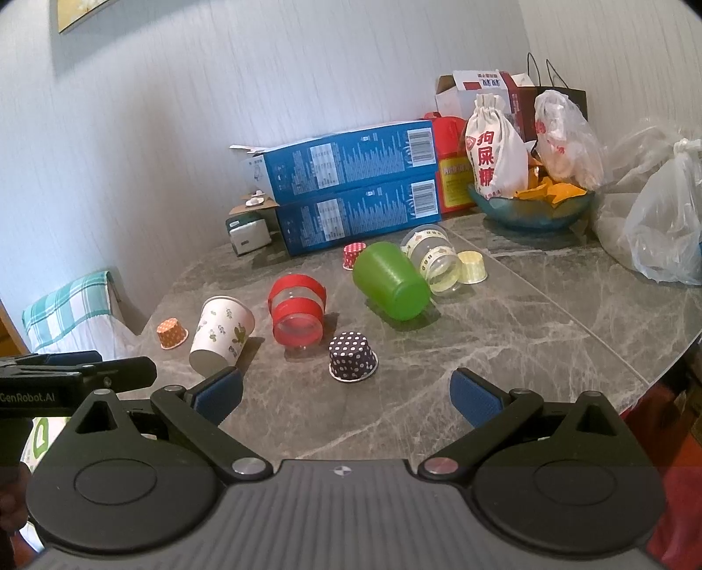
How much further from the camera does the green plastic cup near 391,281 appear to be than the spot at pixel 540,358? ~3.4 inches.
Figure out whether the upside-down purple dotted paper cup near 352,355 or the spot at pixel 590,198 is nearer the camera. The upside-down purple dotted paper cup near 352,355.
The spot at pixel 553,272 vs the spot at pixel 93,447: is the first one farther from the camera? Yes.
Which is at less depth: the spot at pixel 482,300 or the spot at pixel 518,165? The spot at pixel 482,300.
Checking: how far is the spot at pixel 518,165 from the snack bowl near 533,206? ~3.6 inches.
Compute the depth of the snack bowl near 533,206 in camera coordinates. ~16.8 inches.
Depth estimate for the spot at pixel 295,267, please. ~22.5 inches.
What's the distance between the upside-down purple dotted paper cup near 352,355 and the green plastic cup near 391,281? ~3.9 inches.
